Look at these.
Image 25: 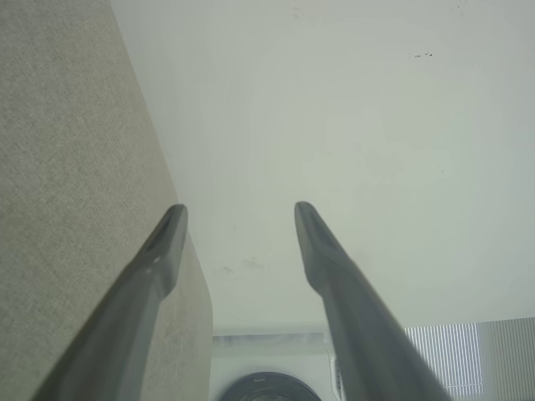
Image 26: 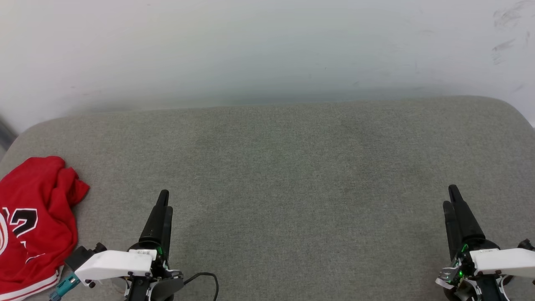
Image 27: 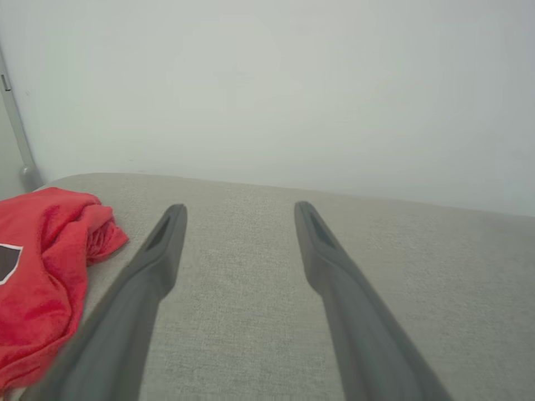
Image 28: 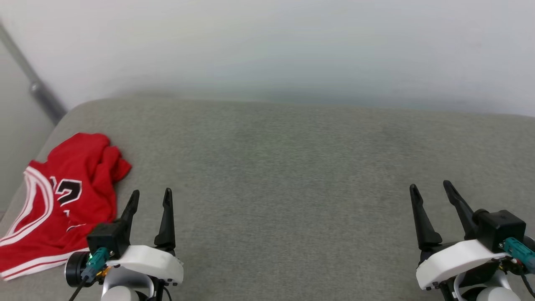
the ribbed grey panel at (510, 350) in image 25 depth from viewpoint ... 113 centimetres
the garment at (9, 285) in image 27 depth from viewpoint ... 20 centimetres
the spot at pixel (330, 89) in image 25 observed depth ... 59 centimetres
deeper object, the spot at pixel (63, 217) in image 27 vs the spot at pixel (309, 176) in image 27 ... The spot at pixel (309, 176) in image 27
